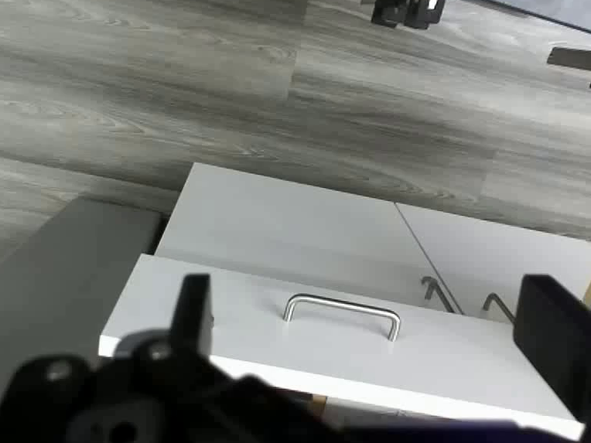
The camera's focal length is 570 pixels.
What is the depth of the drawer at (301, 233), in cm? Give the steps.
True size ≈ 42.4 cm
Opposite edges: (175, 209), (426, 258)
Apparent size = √((426 - 175)² + (258 - 209)²) = 256 px
Depth = focal length × true size / apparent size = 570 × 42.4 / 256 = 94.4 cm
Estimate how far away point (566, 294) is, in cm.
14.0
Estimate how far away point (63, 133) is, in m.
1.276
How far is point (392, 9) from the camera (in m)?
0.451
